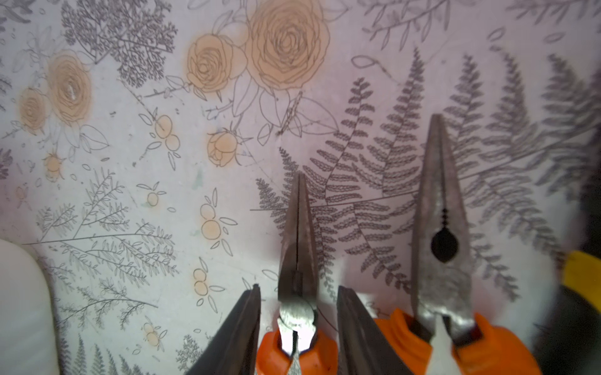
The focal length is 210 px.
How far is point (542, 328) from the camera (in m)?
0.088
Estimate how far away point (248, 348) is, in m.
0.086
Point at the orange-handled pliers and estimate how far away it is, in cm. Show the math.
Pixel: (297, 336)
Opposite edges: (296, 173), (296, 352)
Span in the image = 352 − 173 = 179 px
Actual span ≈ 8.1 cm
Distance from the camera = focal length × actual span ÷ span in the image = 210 × 8.1 ÷ 179 = 9.5 cm
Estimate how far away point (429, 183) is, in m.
0.077
